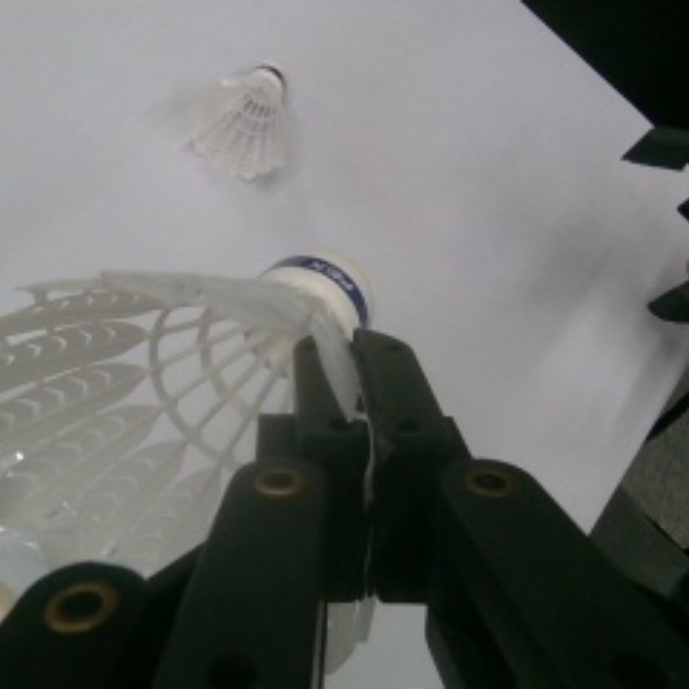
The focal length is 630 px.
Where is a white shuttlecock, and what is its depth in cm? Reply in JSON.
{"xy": [239, 136], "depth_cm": 40.2}
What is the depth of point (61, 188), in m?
0.36
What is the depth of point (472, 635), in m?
0.07
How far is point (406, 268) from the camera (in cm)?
40.7
